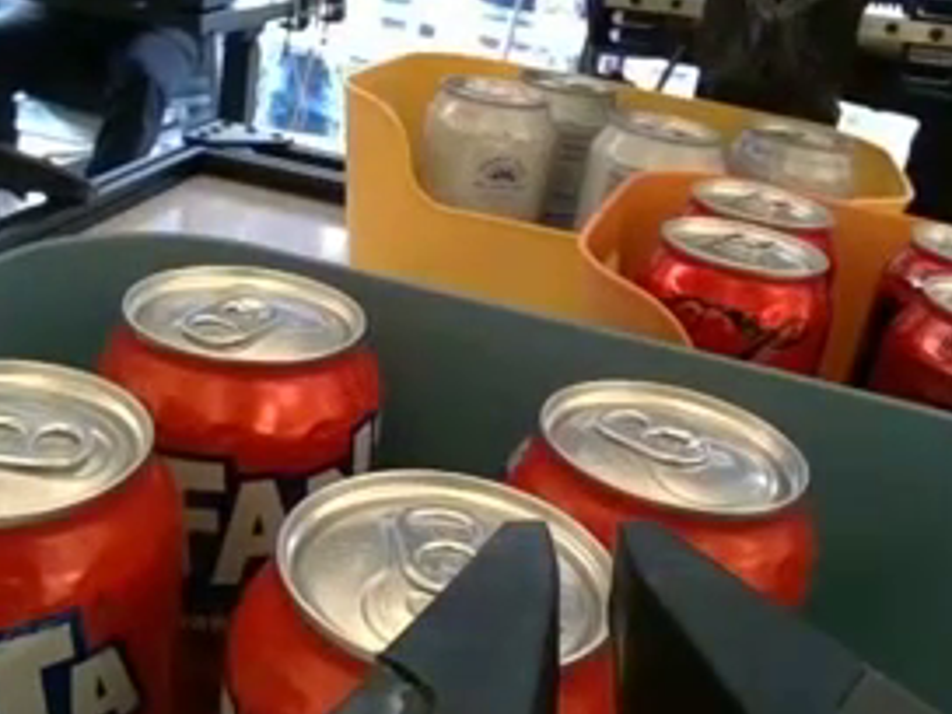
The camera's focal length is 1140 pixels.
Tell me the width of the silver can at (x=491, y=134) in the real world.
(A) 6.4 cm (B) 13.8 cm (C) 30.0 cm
A

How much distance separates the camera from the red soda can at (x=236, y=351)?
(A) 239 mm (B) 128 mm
A

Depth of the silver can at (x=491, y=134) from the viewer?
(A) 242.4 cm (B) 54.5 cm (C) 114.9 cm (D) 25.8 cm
B

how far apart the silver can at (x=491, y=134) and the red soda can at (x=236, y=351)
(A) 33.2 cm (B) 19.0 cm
A

